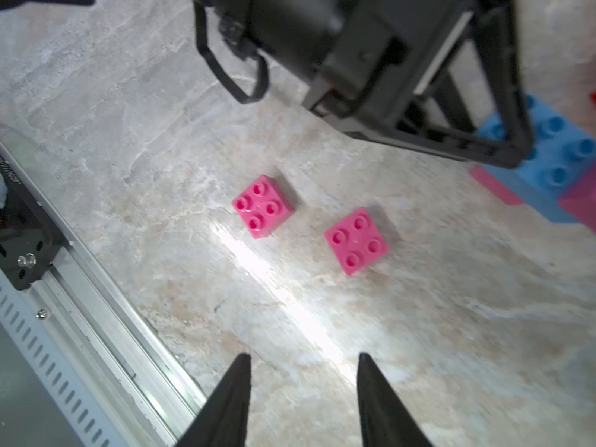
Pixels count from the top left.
Operator: Does a push to the right in the image carry the square pink plastic brick at (355, 239) toward or away from the blue brick at (568, 151)? Return JSON.
Robot: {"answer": "toward"}
Operator: If the image is revealed gradually from the bottom up, which of the blue brick at (568, 151) or the square pink plastic brick at (355, 239) appears last? Return JSON.
Robot: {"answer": "the blue brick"}
